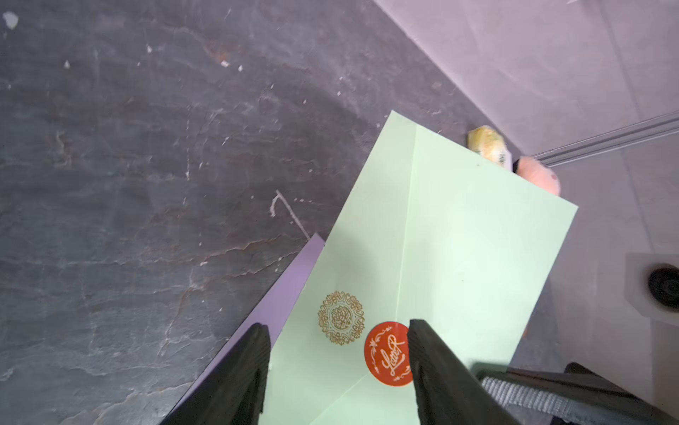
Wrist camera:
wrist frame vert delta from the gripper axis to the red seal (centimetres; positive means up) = -2.9
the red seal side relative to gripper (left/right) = right
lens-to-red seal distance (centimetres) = 12.0
